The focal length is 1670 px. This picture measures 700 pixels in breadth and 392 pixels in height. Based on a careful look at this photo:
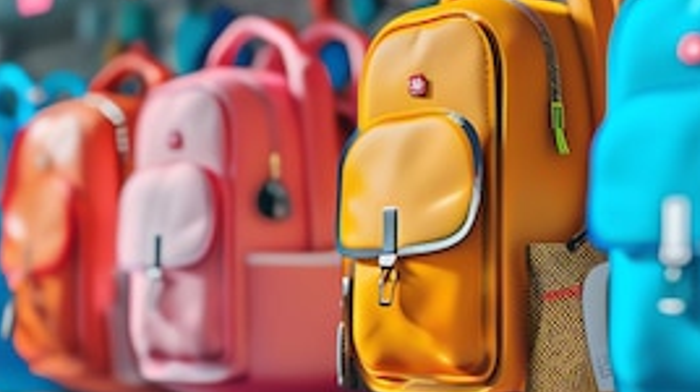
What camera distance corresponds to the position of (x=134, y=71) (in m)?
2.26

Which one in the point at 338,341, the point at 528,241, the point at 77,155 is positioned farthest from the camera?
the point at 77,155

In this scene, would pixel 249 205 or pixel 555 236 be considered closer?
pixel 555 236

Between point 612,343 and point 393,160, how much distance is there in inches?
13.4

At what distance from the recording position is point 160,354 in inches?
75.0

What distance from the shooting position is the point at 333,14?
2.19m

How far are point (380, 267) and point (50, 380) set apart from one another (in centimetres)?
91

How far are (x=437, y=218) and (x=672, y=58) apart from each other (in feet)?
1.10

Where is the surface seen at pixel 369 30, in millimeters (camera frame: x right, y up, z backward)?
(25, 211, -2126)

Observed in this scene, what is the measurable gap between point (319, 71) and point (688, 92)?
0.82m

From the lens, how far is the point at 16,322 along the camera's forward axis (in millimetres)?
2140

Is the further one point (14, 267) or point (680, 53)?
point (14, 267)

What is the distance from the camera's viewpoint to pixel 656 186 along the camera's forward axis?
115 cm

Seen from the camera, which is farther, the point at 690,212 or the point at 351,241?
the point at 351,241

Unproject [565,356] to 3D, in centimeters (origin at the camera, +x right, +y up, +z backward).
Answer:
(18, -14, -142)

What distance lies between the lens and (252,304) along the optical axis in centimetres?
185

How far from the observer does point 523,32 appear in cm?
143

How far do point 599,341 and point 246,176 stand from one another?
0.58 meters

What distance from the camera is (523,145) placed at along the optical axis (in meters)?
1.42

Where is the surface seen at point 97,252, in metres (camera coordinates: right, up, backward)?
(-0.31, -0.07, -2.08)

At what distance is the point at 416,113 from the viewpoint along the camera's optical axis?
1.48m

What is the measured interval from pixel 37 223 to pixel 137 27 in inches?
21.2

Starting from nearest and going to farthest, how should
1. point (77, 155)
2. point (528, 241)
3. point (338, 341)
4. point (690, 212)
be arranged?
point (690, 212), point (528, 241), point (338, 341), point (77, 155)
